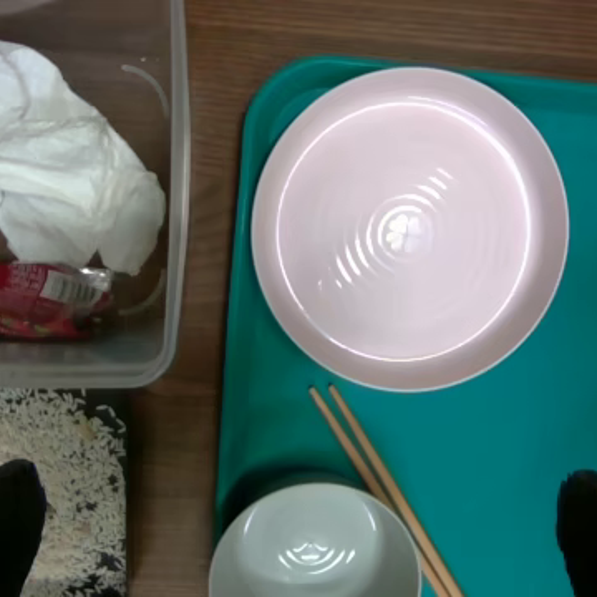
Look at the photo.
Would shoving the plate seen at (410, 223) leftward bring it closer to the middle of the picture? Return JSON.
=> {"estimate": "yes"}
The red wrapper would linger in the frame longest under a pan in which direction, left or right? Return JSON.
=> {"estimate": "left"}
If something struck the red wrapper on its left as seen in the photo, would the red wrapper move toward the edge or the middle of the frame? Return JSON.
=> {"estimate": "the middle"}
